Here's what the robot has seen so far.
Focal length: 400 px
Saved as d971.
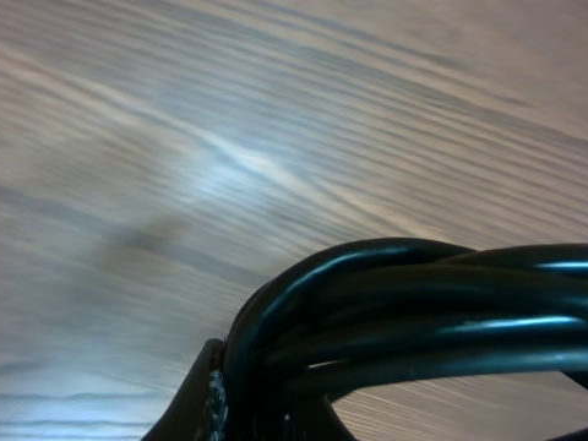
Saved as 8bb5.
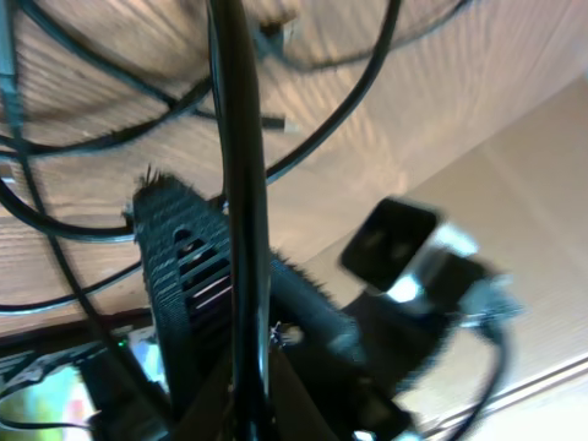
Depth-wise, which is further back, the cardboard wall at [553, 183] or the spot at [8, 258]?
the cardboard wall at [553, 183]
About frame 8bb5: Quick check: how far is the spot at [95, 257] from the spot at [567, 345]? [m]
0.84 m
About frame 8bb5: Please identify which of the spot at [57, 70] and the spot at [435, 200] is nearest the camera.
the spot at [57, 70]
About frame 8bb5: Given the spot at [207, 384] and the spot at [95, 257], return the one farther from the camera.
the spot at [95, 257]
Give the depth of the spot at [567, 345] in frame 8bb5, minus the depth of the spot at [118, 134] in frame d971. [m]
0.55 m
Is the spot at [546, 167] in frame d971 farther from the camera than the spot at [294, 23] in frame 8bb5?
yes
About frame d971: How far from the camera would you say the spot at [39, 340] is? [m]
0.22 m
